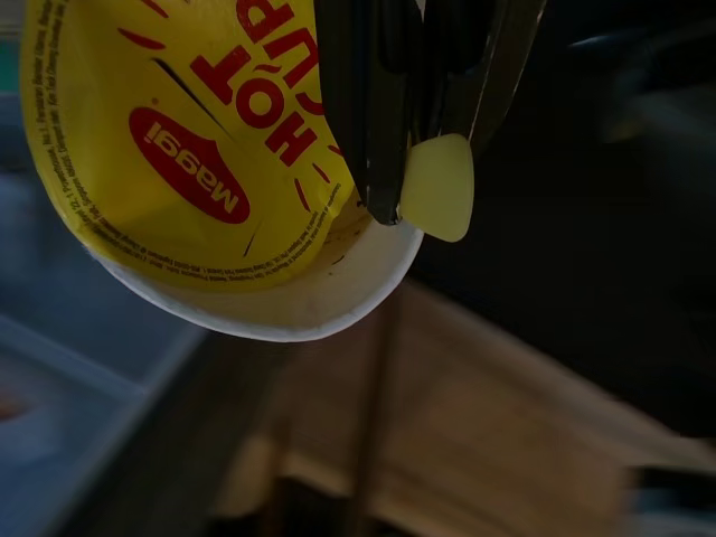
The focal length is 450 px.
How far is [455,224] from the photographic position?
0.082 metres

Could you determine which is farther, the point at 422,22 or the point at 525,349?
the point at 525,349

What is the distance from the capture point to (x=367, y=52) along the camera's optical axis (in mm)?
66

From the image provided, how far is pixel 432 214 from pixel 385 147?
1.5 centimetres

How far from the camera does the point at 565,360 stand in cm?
88.1

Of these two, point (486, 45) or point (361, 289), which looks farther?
point (361, 289)

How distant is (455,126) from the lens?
0.075 m

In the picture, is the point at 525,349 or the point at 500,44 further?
the point at 525,349

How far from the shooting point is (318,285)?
122mm

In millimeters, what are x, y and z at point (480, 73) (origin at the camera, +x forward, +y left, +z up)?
(69, -19, 32)

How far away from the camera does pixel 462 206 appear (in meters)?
0.079

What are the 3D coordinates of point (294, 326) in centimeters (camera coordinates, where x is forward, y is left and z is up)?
(11.2, 1.6, -1.3)

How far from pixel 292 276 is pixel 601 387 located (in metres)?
0.936

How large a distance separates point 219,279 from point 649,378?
976mm

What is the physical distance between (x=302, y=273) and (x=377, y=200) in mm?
52

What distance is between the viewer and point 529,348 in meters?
0.893

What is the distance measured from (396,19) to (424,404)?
2.956ft

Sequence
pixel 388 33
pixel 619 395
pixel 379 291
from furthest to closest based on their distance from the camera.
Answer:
pixel 619 395 > pixel 379 291 > pixel 388 33

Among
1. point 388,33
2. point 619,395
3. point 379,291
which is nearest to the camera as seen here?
point 388,33

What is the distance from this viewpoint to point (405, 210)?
0.086 meters

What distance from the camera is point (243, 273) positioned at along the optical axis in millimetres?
125

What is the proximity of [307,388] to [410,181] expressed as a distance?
0.822m

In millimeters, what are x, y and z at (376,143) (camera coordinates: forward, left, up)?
(77, -3, 23)
